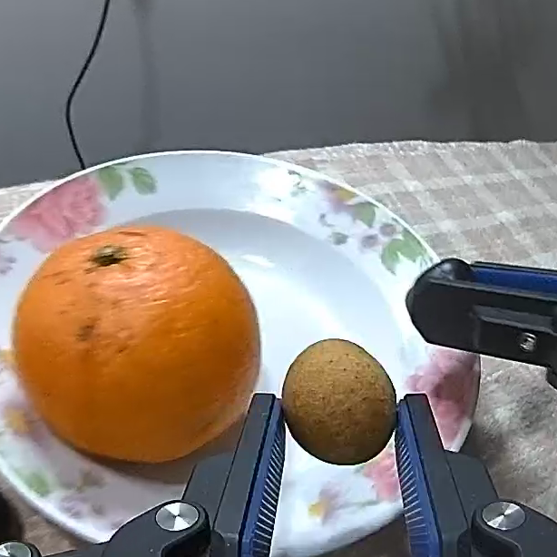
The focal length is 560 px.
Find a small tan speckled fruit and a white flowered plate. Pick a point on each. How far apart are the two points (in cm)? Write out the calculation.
Small tan speckled fruit: at (338, 399), depth ≈ 11.5 cm
White flowered plate: at (328, 259), depth ≈ 23.2 cm
Difference in the image plane ≈ 3.1 cm
Depth difference = 23.2 − 11.5 = 11.7 cm
Distance = √(difference in the image plane² + depth difference²) = √(3.1² + 11.7²) = 12.1 cm
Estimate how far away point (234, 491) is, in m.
0.086
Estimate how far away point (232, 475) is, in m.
0.091
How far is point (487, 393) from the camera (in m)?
0.214
